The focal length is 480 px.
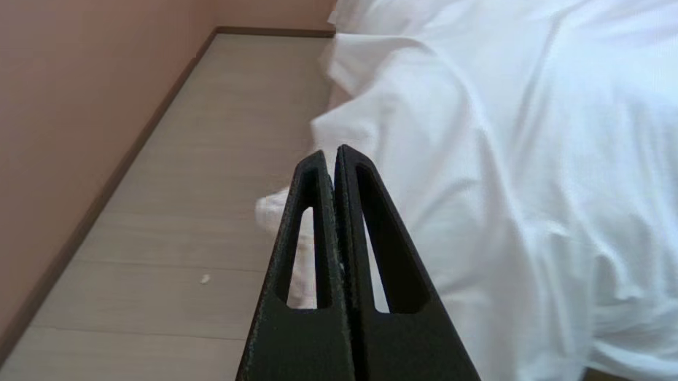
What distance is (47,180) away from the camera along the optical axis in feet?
3.183

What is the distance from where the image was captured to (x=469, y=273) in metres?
0.566

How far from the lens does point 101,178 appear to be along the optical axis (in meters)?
1.236

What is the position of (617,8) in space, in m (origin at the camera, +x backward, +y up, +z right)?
(-0.809, 0.296, 0.447)

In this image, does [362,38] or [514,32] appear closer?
[514,32]

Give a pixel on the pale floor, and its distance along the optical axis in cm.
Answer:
[173,238], 115.6 cm

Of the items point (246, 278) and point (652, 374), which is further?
point (246, 278)

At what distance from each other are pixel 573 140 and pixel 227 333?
709 millimetres

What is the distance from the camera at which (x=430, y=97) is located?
1.958 ft

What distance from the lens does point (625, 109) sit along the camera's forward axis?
57.7 cm

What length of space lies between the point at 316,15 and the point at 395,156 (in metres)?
2.388

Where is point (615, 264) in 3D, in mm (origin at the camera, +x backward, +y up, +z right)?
(-570, -83, 312)

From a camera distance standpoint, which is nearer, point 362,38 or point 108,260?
point 362,38

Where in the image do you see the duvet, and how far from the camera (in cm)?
[551, 100], 57.7 cm

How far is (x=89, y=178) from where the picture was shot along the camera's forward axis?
3.829 ft

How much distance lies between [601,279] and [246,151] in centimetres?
118.8

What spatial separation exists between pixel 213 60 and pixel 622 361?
210.6 centimetres

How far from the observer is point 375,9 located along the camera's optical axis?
37.41 inches

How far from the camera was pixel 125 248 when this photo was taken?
1106 millimetres
